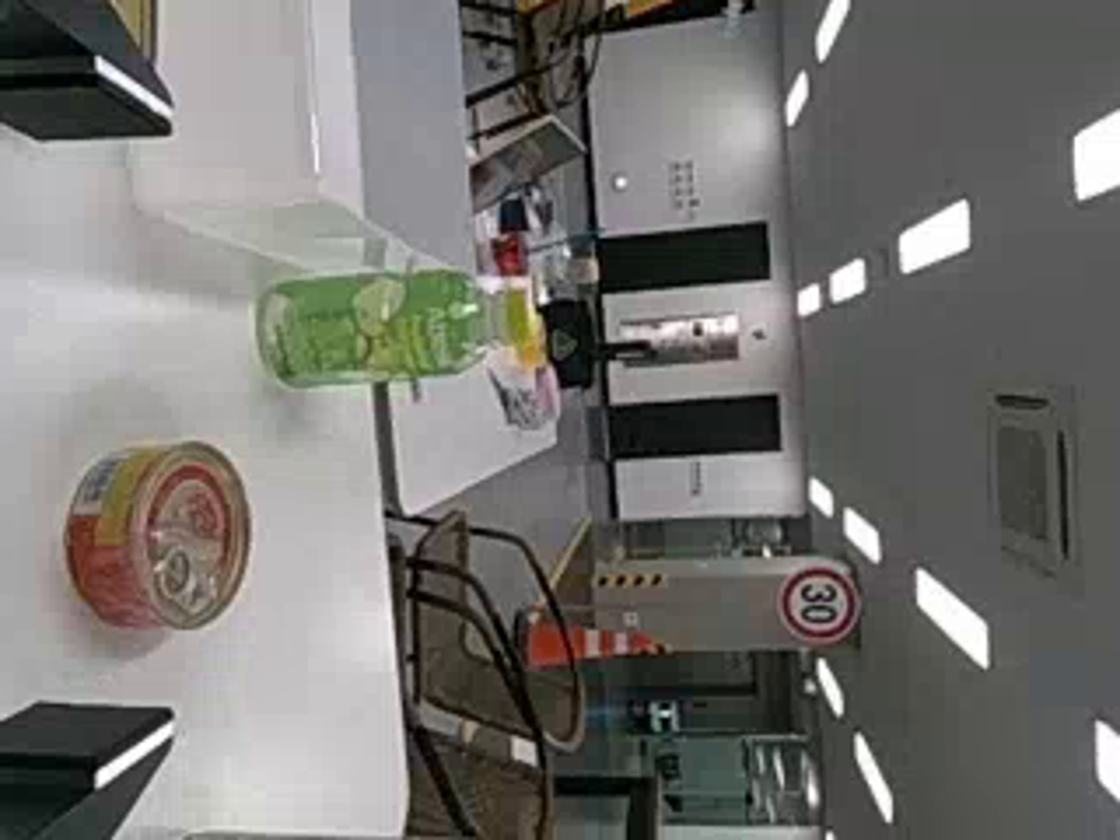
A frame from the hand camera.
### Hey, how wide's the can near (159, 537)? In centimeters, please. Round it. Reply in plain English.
About 8 centimetres, judging by the image.

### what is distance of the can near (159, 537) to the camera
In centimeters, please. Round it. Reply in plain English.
The depth is 29 centimetres.

